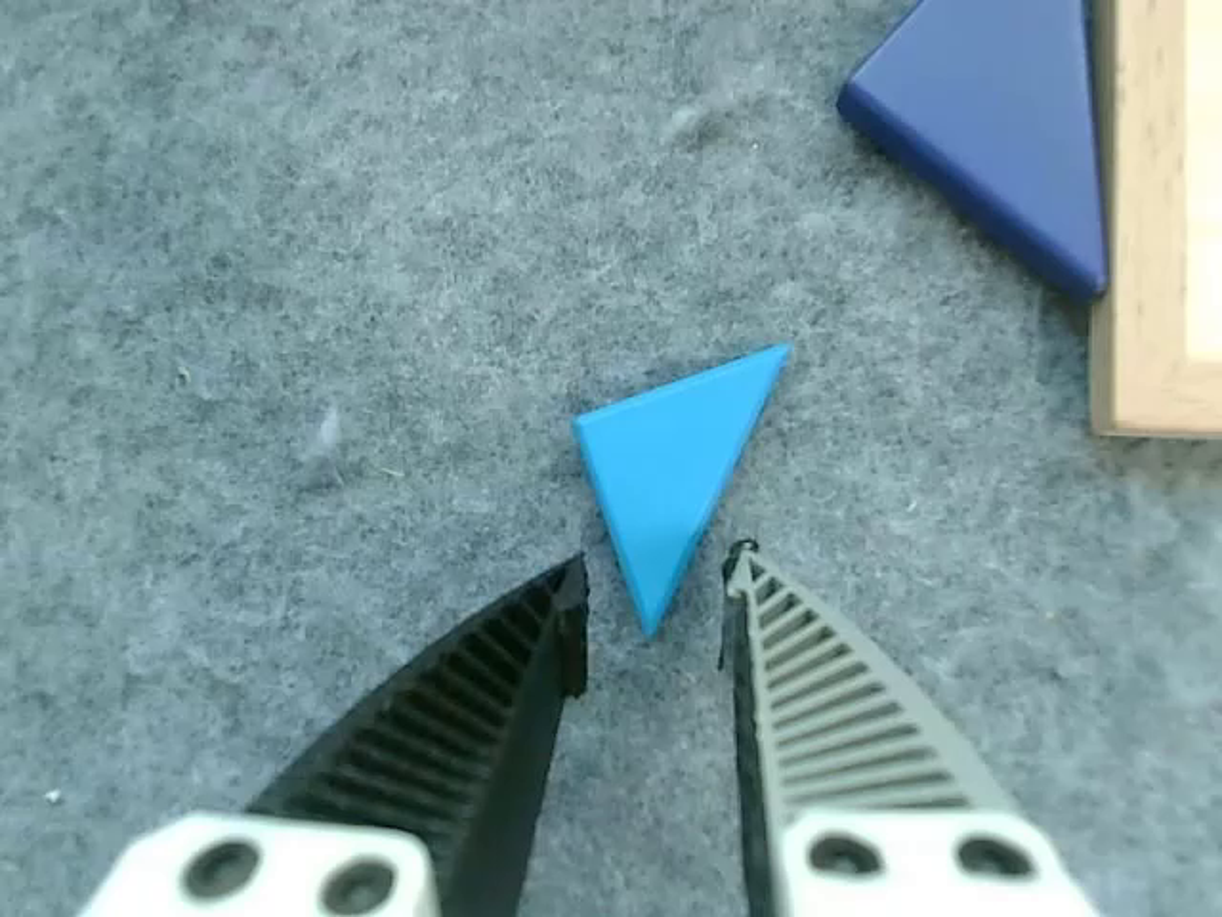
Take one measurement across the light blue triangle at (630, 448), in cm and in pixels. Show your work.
True span ≈ 2.4 cm
Edge pixels: (575, 422), (720, 491)
Apparent span = √((720 − 575)² + (491 − 422)²) = 161 px
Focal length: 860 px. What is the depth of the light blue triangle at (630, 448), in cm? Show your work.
Depth = focal length × true span / apparent span = 860 × 2.4 / 161 = 12.8 cm
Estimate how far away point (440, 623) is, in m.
0.139
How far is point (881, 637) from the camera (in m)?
0.129
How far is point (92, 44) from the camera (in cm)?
15.7
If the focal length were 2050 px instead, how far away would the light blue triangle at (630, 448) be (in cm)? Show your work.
Depth = focal length × true span / apparent span = 2050 × 2.4 / 161 = 30.6 cm
